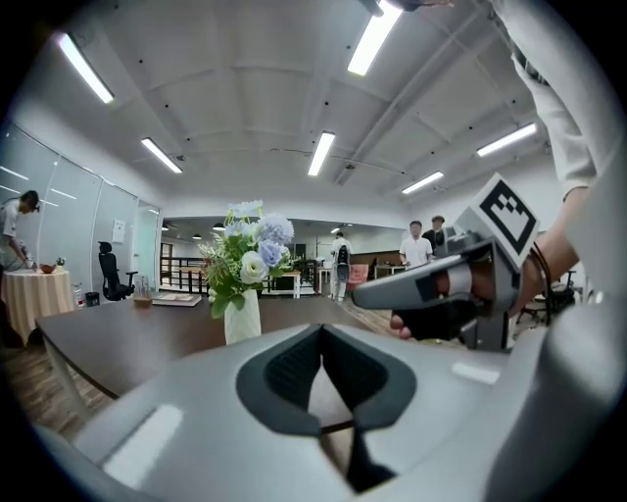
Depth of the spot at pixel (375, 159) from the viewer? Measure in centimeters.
Maybe 311.9 cm.

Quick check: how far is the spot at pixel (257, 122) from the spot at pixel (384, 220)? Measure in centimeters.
~432.5 cm

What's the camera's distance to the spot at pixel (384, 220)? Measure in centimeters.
448.2 cm, roughly.

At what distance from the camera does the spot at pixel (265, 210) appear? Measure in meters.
It's about 3.663 m away.

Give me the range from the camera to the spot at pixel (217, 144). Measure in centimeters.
It's about 259.0 cm away.

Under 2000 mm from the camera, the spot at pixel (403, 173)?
No.

